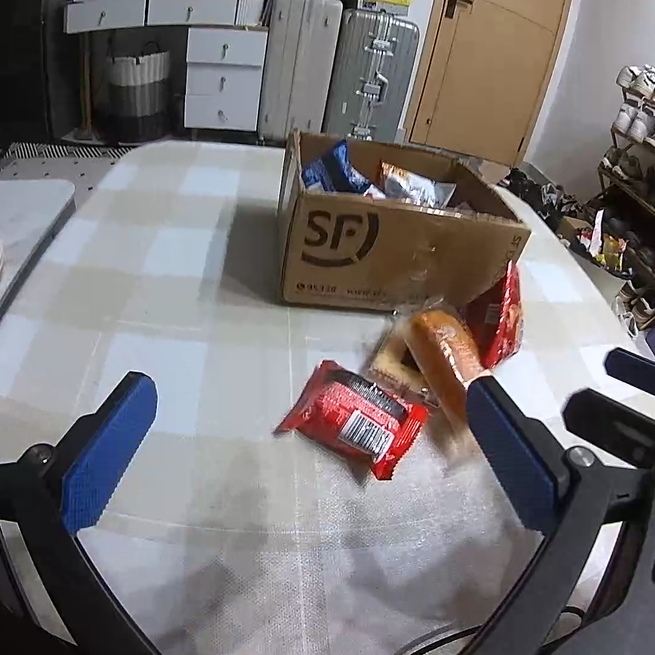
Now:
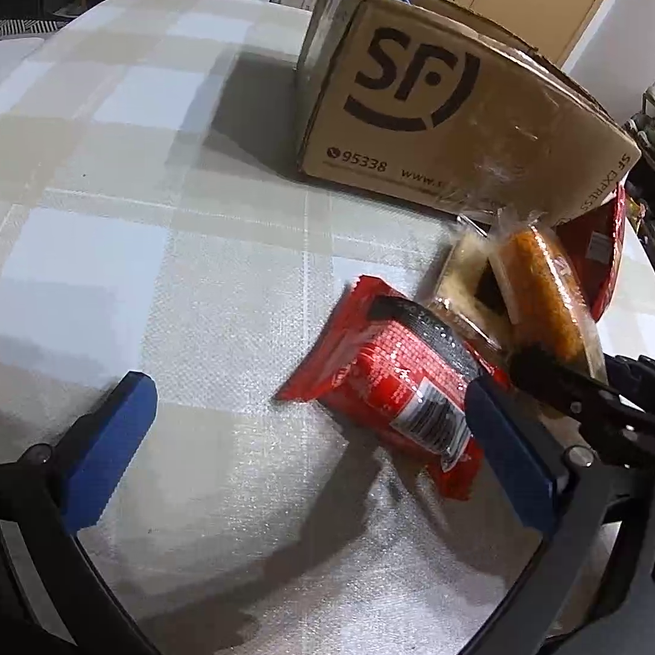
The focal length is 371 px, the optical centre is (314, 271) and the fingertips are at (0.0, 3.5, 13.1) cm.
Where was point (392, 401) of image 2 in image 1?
[336, 423]
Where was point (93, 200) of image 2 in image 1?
[153, 328]
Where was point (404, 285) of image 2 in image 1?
[353, 362]
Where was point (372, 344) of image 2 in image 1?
[323, 395]
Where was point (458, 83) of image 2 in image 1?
[367, 231]
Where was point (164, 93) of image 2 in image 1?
[185, 247]
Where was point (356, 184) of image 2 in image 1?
[320, 302]
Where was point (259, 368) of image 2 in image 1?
[265, 416]
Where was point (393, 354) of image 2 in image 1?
[334, 399]
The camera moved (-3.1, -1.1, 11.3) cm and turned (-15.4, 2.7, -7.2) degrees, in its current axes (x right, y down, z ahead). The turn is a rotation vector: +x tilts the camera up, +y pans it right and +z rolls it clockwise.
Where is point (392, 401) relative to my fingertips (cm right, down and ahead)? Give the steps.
Same point in image 1: (336, 423)
Lens distortion: small
Without the rotation = (336, 423) rotated by (15.4, -2.7, 7.2) degrees = (306, 316)
Disparity in x = 306 − 392 = -86 px
Pixels from centre = 306 − 314 = -8 px
Depth = (focal length × move right − pixels from centre × move ahead) ÷ disparity = (371 × (-3.1) − (-8) × 11.3) ÷ (-86) = (-1150.1 − (-90.4)) ÷ (-86) = -1059.7 ÷ (-86) = 12.3 cm
Right of the camera ≈ 2.8 cm
Down from the camera ≈ 4.6 cm
Offset = (right, down, depth) − fingertips = (2.8, 4.6, 12.3) − (0.0, 3.5, 13.1) = (2.8, 1.1, -0.8) cm
Between the fingers? maybe
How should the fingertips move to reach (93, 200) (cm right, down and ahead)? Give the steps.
Same point in image 1: (153, 328)
Lens distortion: too large to triangulate
Depth by eye ≈ 15.8 cm
Right of the camera ≈ -11.0 cm
Down from the camera ≈ -3.5 cm
Offset = (right, down, depth) − fingertips = (-11.0, -3.5, 15.8) − (0.0, 3.5, 13.1) = (-11.0, -7.0, 2.7) cm
Between the fingers? no
